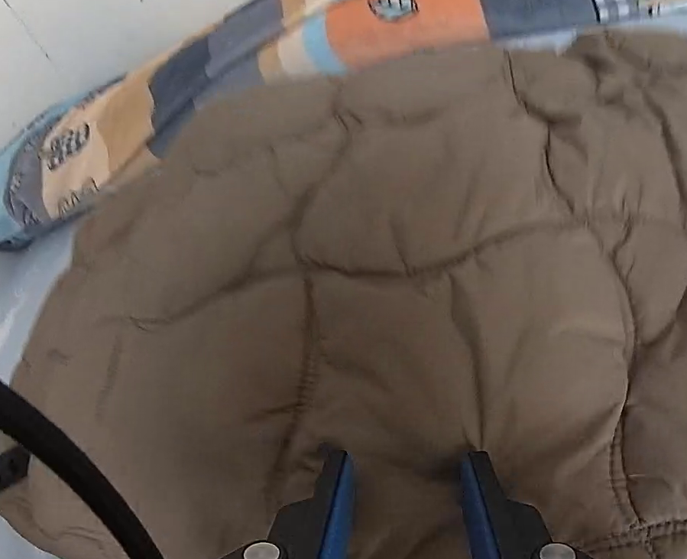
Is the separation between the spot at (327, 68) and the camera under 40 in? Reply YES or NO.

YES

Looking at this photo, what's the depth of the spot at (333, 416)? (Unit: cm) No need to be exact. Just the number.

13

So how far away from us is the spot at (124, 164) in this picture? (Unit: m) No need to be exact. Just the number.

0.66

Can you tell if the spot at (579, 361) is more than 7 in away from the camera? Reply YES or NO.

NO

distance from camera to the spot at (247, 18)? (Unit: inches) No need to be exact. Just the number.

21

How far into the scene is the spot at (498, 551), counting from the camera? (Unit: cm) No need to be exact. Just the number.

7

